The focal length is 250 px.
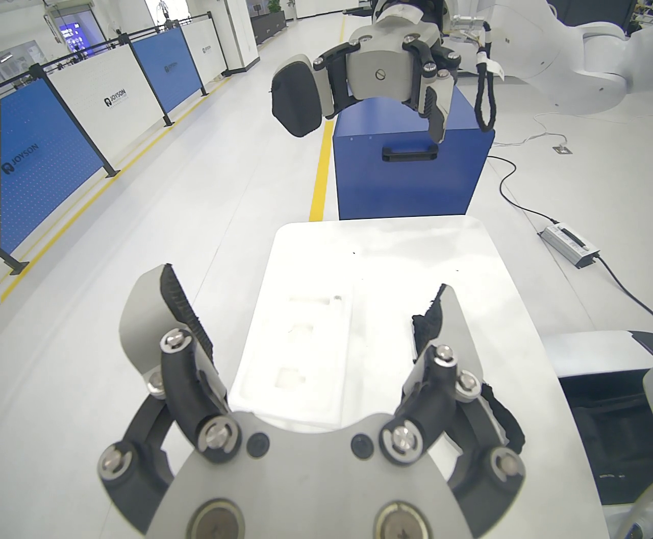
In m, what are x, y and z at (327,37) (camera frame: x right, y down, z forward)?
(0.337, -5.368, 5.224)

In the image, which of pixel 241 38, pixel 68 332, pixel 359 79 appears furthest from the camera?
pixel 241 38

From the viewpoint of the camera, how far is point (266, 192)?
6.727ft

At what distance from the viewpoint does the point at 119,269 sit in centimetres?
172.1

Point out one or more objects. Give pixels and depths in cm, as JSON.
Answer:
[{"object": "blue cabinet", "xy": [408, 168], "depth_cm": 67.8}]

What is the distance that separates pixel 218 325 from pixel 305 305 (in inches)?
36.38

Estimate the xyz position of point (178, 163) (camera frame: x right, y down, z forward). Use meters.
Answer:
(-1.527, -1.261, 2.716)

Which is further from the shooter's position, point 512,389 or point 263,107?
point 263,107

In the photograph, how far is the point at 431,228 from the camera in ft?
2.246

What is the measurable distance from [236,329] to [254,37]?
6949 mm

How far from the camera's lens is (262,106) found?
353.0 centimetres

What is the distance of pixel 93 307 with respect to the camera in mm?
1525

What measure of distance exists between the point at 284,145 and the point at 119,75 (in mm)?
2413

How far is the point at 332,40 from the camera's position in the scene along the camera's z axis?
4.988m

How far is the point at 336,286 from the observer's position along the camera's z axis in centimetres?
56.2

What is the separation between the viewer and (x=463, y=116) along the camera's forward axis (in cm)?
63.8

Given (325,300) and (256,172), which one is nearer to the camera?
(325,300)

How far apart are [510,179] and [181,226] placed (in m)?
2.541
